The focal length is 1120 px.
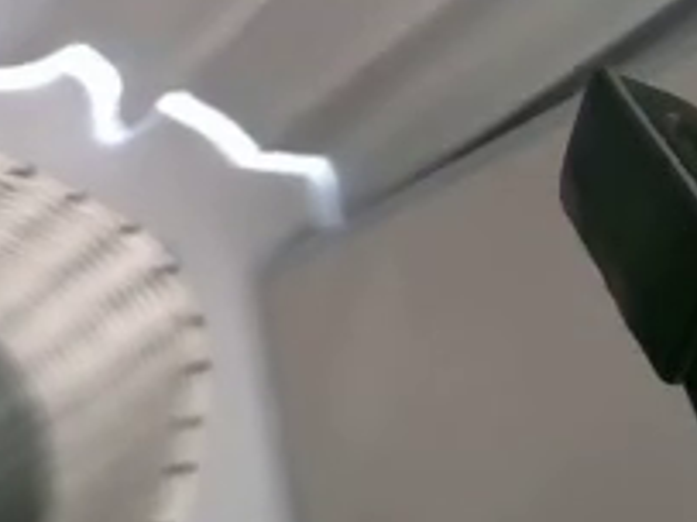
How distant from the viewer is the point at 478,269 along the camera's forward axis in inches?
48.98

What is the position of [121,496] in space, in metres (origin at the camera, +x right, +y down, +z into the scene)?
(-0.128, 0.132, 0.634)

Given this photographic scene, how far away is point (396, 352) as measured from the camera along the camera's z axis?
4.177ft

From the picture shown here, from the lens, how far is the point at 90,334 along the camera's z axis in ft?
2.296

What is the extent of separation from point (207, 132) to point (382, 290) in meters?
0.335

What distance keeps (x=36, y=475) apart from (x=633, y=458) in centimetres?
57.0

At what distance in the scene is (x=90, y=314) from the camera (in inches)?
27.37

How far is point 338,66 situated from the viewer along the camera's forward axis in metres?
1.394

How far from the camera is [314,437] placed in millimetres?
1307

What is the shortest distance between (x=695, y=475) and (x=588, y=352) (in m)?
0.145

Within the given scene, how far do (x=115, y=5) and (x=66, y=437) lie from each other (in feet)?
2.232

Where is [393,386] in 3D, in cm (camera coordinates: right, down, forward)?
(4.1, 13.1, 126.2)

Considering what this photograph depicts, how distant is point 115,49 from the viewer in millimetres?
1309

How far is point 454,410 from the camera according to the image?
47.40 inches

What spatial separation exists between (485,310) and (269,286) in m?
0.302

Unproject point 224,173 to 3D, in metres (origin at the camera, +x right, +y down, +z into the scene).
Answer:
(-0.162, -0.116, 1.474)

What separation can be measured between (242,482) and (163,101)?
464mm

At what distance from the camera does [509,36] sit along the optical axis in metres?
1.397
